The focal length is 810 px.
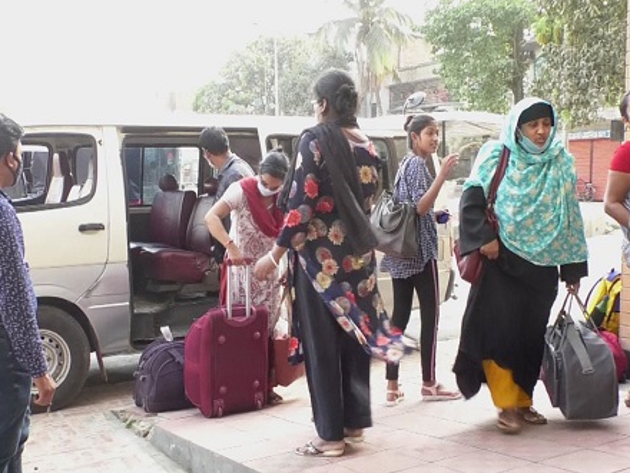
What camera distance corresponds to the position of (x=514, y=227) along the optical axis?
410 centimetres

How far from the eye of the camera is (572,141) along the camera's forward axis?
34142mm

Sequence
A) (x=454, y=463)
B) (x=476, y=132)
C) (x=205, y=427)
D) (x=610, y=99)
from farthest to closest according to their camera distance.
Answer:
(x=476, y=132) > (x=610, y=99) > (x=205, y=427) > (x=454, y=463)

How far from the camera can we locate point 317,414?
13.1 feet

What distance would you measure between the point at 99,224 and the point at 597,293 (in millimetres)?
3647

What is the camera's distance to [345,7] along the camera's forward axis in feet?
130

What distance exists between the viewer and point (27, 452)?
4.98 meters

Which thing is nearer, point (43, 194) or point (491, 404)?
point (491, 404)

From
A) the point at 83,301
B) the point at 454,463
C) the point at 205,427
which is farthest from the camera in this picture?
the point at 83,301

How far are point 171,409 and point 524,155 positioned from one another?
2.87 m

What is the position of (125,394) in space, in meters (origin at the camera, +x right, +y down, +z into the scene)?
(-1.53, 1.28, 6.45)

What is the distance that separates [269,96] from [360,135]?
112 ft

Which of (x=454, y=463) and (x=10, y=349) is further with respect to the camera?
(x=454, y=463)

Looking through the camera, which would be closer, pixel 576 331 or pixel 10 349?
pixel 10 349

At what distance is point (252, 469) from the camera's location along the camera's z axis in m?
3.86

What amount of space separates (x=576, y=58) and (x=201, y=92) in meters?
27.6

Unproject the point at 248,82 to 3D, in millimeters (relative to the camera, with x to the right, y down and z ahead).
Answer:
(-3131, -7229, 37741)

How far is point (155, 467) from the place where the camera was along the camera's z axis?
4.61 m

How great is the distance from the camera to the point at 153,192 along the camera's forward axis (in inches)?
309

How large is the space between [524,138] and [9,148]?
2446mm

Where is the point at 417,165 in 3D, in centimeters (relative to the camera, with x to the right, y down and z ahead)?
(64, -45, 510)

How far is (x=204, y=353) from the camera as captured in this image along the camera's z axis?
490 centimetres

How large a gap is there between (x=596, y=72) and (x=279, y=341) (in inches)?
414
